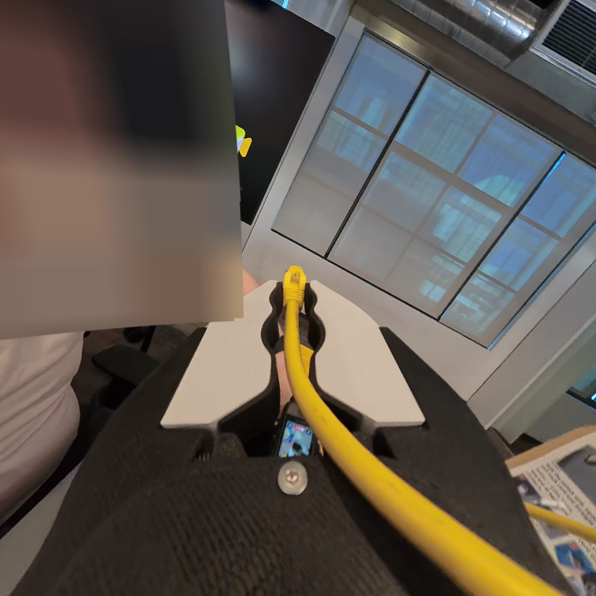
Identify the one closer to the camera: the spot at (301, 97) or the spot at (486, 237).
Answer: The spot at (301, 97)
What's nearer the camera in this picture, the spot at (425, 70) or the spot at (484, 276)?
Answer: The spot at (425, 70)
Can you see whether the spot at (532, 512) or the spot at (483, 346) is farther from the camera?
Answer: The spot at (483, 346)
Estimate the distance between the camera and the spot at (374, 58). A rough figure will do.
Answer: 2.5 m
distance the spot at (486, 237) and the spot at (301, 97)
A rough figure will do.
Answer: 2.6 m
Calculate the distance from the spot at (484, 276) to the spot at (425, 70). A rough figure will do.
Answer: 2.2 m
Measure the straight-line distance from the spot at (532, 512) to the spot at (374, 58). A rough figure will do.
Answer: 3.4 m
